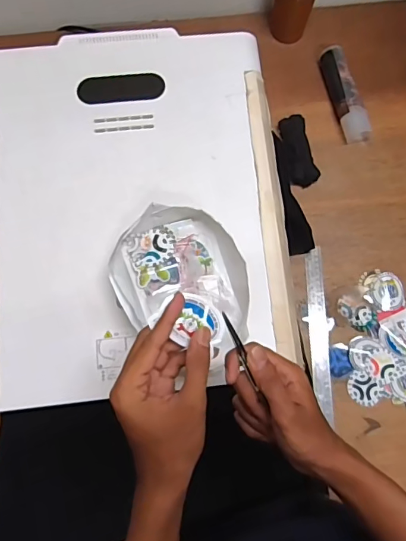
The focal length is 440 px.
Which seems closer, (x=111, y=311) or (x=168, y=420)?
(x=168, y=420)

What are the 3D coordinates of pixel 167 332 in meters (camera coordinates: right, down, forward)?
(-0.029, 0.051, 0.371)

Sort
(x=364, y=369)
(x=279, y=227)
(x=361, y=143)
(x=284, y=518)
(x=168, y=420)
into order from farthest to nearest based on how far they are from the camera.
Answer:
(x=361, y=143), (x=364, y=369), (x=279, y=227), (x=284, y=518), (x=168, y=420)

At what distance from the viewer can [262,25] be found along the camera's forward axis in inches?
34.03

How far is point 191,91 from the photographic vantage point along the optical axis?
634mm

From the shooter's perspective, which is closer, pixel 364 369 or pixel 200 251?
pixel 200 251

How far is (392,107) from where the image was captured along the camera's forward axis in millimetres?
816

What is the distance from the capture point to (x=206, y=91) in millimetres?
633

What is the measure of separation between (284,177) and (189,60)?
0.810ft

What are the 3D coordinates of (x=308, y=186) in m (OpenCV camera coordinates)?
(0.187, -0.148, 0.775)

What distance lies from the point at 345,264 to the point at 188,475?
1.630ft

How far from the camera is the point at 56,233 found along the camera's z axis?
598 millimetres

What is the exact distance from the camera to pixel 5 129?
0.63 meters

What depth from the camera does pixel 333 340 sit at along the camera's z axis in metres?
0.73

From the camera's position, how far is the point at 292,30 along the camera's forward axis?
0.80 meters

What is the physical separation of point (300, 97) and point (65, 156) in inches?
17.77

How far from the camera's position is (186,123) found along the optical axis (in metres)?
0.62

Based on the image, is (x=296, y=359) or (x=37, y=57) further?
(x=37, y=57)

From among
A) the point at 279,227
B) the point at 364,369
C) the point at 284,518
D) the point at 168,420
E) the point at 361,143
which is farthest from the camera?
the point at 361,143

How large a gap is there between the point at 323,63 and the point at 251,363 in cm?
65.4

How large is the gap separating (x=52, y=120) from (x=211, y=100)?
224mm

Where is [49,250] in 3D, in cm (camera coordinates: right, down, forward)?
(-20.1, -2.6, 59.4)

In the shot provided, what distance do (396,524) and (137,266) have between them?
1.266 feet
